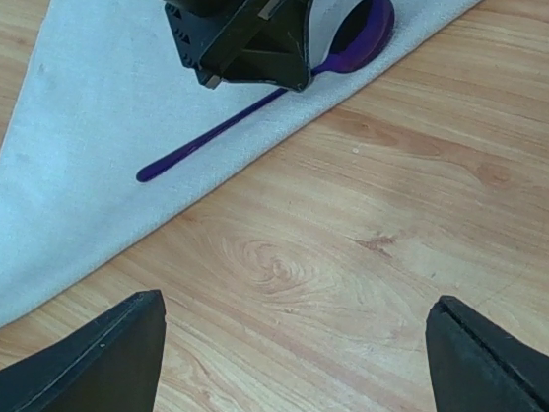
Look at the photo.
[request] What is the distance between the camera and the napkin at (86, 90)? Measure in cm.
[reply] 50.2
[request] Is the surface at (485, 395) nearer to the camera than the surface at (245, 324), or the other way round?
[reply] surface at (485, 395)
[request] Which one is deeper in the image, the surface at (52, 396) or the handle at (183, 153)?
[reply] handle at (183, 153)
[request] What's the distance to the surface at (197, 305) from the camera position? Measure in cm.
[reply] 41.7
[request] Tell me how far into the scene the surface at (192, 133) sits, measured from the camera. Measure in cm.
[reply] 44.7
